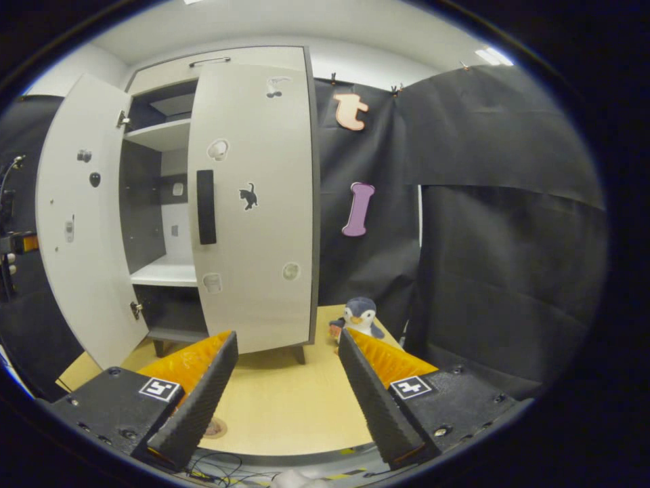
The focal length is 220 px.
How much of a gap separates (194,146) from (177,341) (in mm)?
596

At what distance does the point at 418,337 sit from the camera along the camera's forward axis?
1.01 meters

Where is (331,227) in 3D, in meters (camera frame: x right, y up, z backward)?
(0.033, 0.090, -1.045)

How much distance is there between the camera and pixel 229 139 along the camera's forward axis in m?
0.35

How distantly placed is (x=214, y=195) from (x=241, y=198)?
0.05 metres

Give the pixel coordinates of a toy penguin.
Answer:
(358, 315)

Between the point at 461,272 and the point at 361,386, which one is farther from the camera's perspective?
the point at 461,272

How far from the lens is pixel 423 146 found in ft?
2.99

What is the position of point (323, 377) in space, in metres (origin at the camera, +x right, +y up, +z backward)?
(0.019, -0.450, -0.537)

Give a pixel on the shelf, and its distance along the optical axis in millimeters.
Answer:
(167, 271), 485 millimeters

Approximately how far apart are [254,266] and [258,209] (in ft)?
0.44

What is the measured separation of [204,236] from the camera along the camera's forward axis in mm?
354

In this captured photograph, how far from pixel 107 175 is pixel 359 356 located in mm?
596

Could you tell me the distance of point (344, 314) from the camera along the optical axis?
65.0 cm

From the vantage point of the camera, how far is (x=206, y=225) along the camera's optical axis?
0.35 meters

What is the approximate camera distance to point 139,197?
44.1 cm

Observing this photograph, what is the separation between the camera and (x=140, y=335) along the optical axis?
0.39 metres

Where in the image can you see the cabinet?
(228, 61)

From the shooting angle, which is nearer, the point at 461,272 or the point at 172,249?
the point at 172,249
